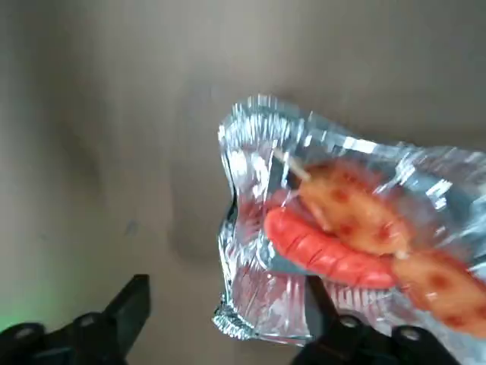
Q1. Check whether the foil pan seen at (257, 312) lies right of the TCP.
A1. Yes.

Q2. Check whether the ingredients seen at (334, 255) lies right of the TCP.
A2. Yes.

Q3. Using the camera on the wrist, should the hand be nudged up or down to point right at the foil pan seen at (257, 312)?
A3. Down.

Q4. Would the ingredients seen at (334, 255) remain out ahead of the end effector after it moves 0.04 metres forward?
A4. No.

